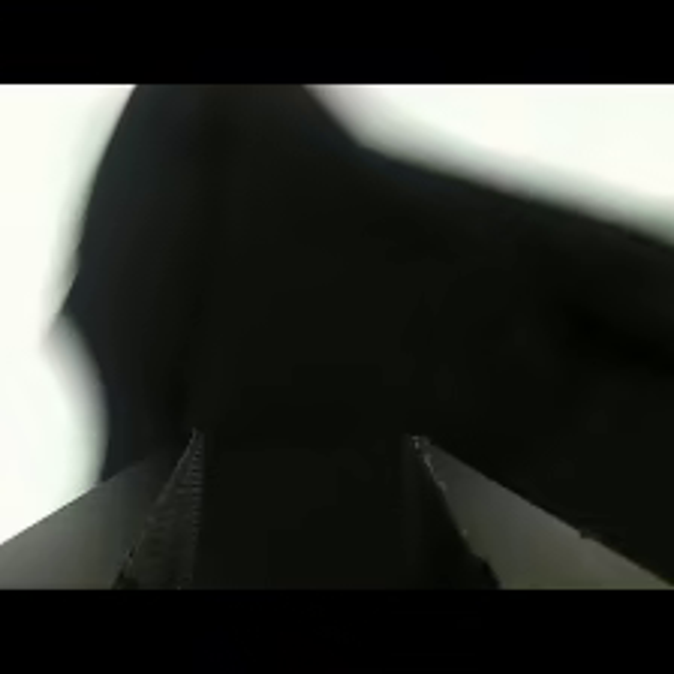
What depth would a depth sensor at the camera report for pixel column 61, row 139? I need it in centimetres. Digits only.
29.8

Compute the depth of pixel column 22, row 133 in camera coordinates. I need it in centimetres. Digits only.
29.6

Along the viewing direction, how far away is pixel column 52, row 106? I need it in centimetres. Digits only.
29.6

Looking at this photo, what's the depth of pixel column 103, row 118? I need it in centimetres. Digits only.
29.9

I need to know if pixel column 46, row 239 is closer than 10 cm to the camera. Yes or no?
no

